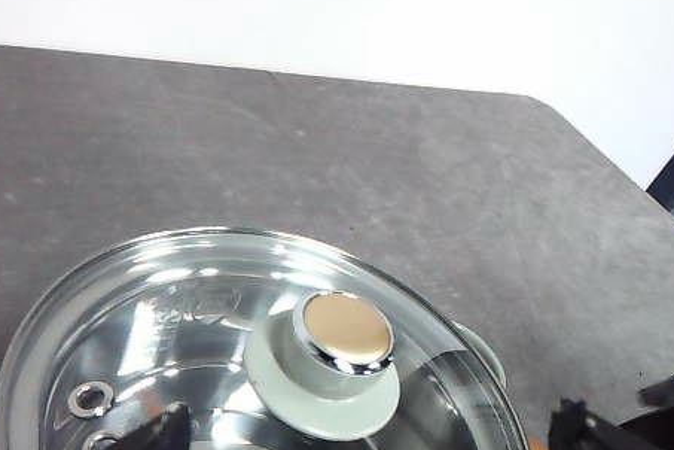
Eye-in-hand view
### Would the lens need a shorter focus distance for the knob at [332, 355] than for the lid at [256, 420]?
yes

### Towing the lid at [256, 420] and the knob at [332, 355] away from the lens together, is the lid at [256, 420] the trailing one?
no

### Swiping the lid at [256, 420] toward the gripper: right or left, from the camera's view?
right

